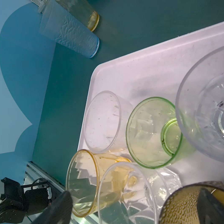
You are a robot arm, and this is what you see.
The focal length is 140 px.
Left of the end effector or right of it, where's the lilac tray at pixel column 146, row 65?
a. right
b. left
a

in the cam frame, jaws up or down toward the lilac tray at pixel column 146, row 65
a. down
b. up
b

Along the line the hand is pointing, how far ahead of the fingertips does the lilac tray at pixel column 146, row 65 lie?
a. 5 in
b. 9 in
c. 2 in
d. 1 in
b

